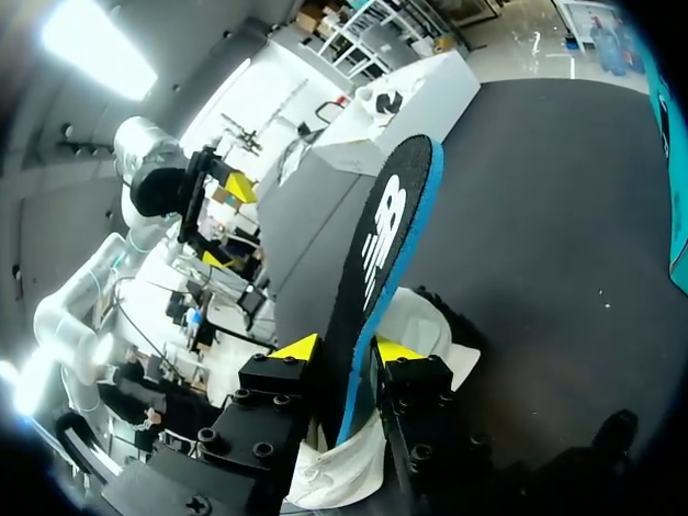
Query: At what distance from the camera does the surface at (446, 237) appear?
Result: Around 25.8 centimetres.
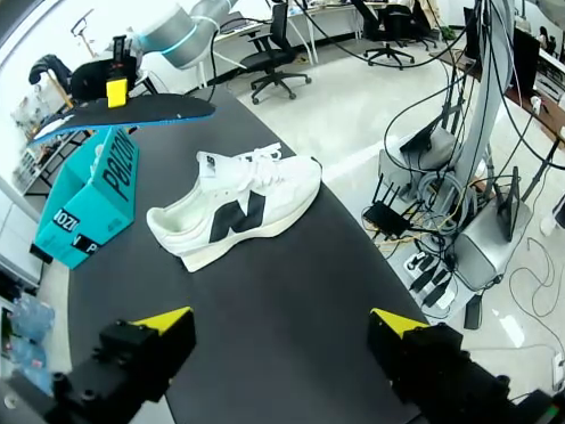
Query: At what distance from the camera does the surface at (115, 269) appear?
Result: Around 43.5 centimetres.
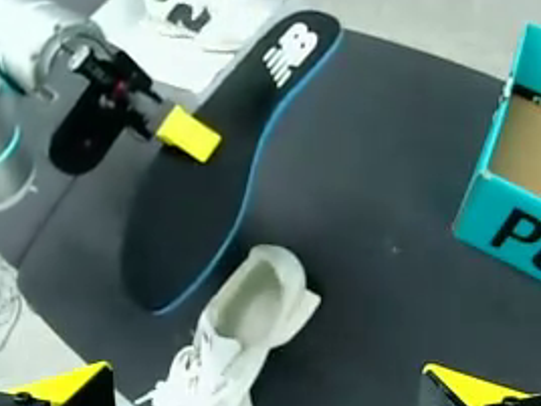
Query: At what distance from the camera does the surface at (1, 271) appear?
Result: Around 156.5 centimetres.
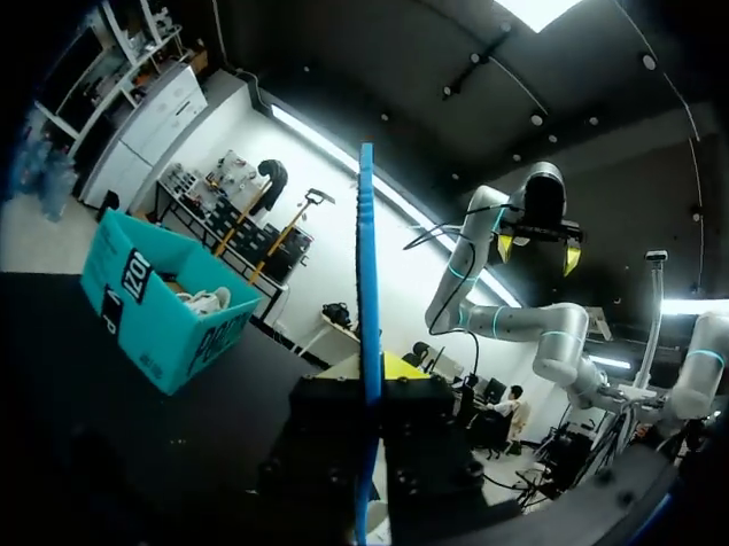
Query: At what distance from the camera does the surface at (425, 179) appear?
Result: Around 330.9 centimetres.
